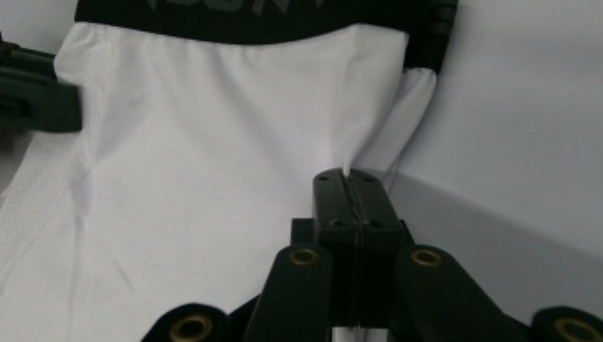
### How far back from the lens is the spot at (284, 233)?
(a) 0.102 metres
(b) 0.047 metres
a

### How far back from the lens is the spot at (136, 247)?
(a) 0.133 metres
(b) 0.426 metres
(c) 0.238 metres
a

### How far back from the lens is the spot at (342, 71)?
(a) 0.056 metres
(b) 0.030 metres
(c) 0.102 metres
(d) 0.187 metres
c

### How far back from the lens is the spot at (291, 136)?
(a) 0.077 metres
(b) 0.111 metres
b

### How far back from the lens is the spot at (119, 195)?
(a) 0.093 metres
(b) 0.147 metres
b

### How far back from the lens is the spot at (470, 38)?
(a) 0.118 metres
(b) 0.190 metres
a

